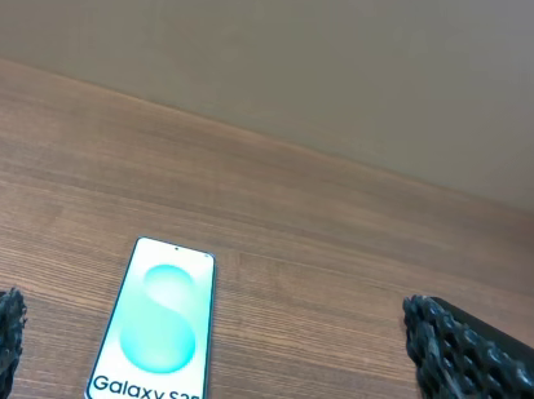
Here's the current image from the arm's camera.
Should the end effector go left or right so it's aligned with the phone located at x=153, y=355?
left
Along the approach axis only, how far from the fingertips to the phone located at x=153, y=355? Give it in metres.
0.114
